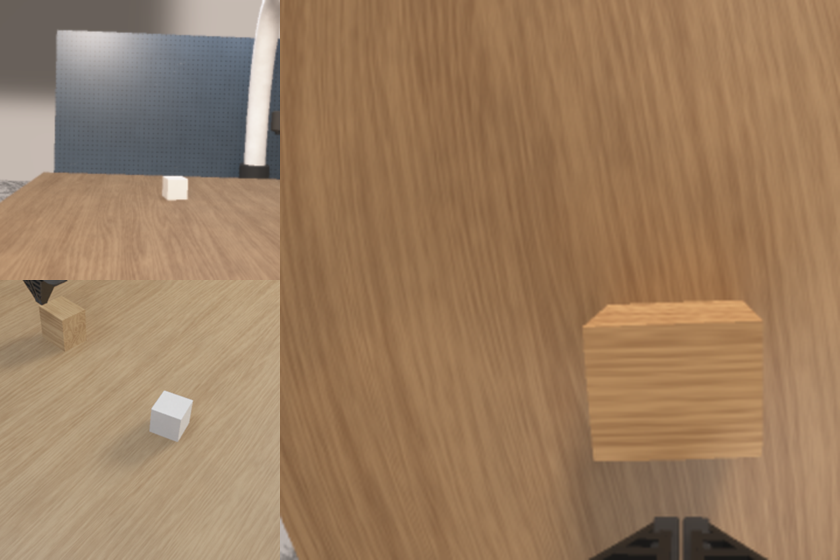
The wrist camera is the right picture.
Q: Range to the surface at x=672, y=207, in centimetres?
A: 21.1
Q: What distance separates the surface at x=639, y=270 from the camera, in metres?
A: 0.216
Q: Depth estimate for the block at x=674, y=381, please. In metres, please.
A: 0.160
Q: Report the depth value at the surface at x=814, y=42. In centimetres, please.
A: 19.2
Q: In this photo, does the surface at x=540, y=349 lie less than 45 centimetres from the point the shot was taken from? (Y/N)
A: Y.
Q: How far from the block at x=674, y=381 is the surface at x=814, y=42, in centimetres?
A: 15.5
